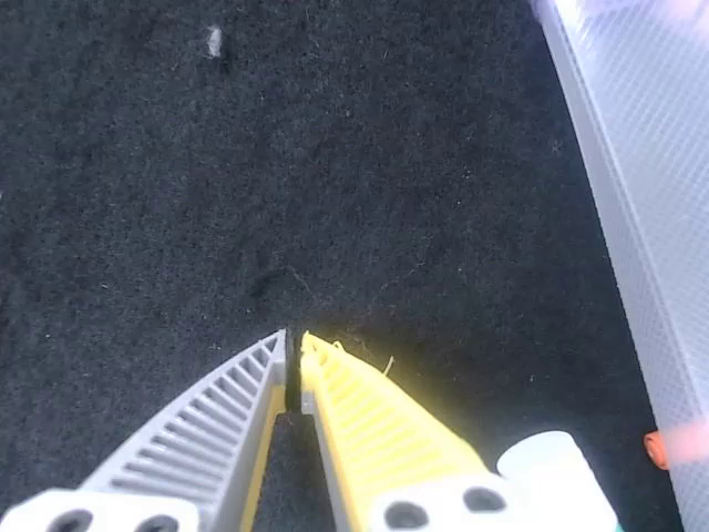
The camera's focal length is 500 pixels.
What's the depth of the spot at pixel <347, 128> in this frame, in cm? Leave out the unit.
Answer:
13.9
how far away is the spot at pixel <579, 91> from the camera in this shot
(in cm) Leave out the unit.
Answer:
13.8
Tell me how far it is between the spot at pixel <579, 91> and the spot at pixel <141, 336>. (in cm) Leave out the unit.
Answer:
13.5
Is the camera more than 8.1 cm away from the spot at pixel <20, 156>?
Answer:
Yes
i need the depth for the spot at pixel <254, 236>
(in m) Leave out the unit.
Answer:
0.135
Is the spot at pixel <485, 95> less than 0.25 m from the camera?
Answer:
Yes
